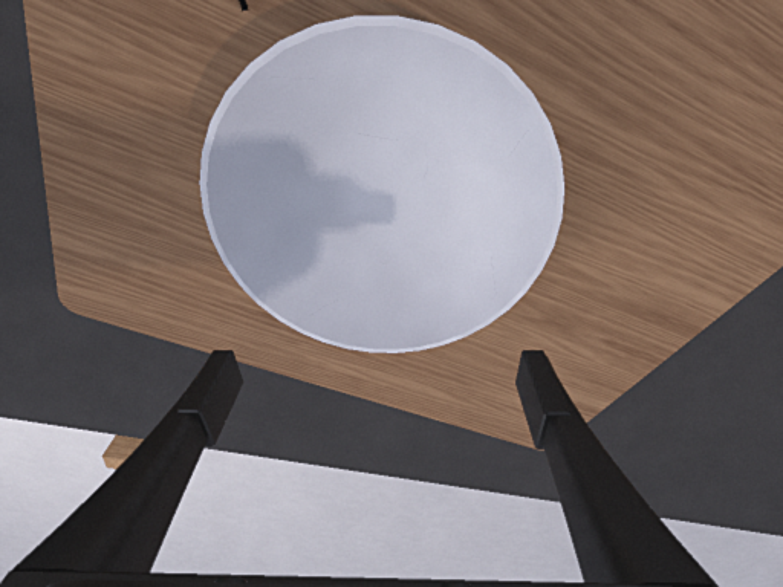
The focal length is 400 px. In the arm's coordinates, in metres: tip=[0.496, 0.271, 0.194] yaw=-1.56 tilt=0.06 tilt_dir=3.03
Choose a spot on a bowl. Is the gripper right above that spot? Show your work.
Bowl: pixel (381, 184)
Going straight down, the gripper lands at: (390, 203)
Offset right in the image ~ -0.005 m
Offset up in the image ~ 0.011 m
Image right, in the arm's axes = (cos(yaw), sin(yaw)) = (cos(-1.56), sin(-1.56)) = (0.011, -1.000)
Image up, in the arm's axes = (-sin(yaw), cos(yaw)) = (1.000, 0.011)
Move = offset right * image right + offset up * image up = -0.005 * (0.011, -1.000) + 0.011 * (1.000, 0.011) = (0.011, 0.005) m
New position = tip + move = (0.496, 0.271) + (0.011, 0.005) = (0.507, 0.276) m
Length of the move = sqrt(0.011**2 + 0.005**2) = 0.012 m
Lined up (within 0.02 m)? 0.012 < 0.02, so yes
